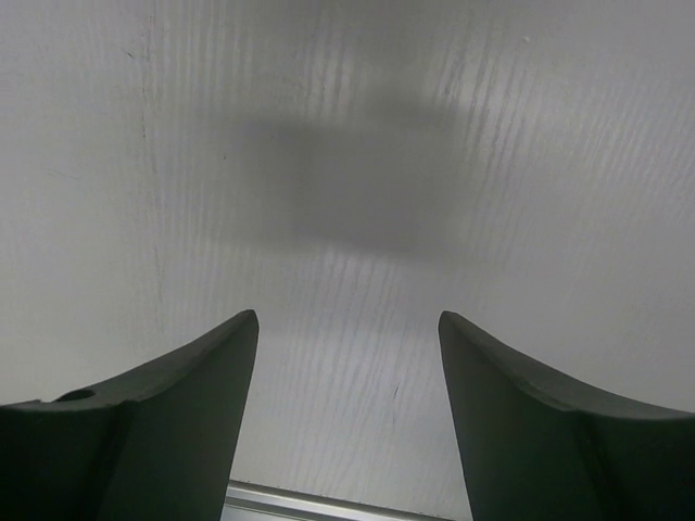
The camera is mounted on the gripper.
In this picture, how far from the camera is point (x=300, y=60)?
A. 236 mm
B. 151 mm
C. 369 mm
B. 151 mm
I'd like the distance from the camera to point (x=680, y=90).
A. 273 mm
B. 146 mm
B. 146 mm
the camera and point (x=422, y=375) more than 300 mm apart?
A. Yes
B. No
B. No
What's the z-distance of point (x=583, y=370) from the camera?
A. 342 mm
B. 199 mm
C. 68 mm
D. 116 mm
B. 199 mm
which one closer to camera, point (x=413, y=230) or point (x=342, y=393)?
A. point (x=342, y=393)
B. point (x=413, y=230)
B. point (x=413, y=230)
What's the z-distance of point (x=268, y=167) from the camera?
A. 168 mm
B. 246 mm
A. 168 mm
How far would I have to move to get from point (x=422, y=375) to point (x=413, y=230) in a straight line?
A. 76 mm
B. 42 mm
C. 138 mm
A. 76 mm
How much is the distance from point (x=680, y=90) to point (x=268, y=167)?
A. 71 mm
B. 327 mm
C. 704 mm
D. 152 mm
D. 152 mm
